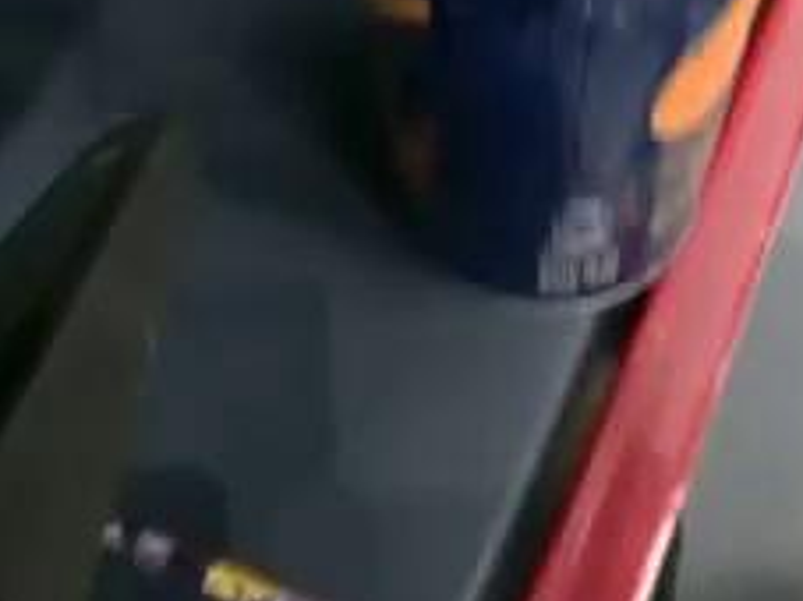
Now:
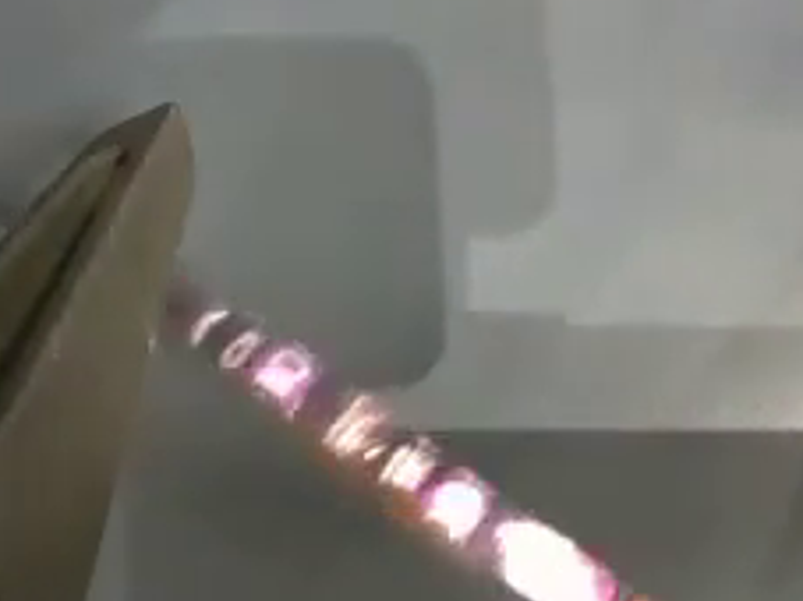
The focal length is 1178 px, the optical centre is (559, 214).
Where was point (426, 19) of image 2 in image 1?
hidden
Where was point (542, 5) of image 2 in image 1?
hidden
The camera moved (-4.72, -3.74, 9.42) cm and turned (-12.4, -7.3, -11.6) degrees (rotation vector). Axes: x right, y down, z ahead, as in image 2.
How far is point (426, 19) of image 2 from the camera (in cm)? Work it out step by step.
Same point in image 1: hidden, so can't triangulate
Estimated depth ≈ 15.7 cm
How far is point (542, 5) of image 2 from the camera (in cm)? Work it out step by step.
Same point in image 1: hidden, so can't triangulate
Estimated depth ≈ 15.8 cm
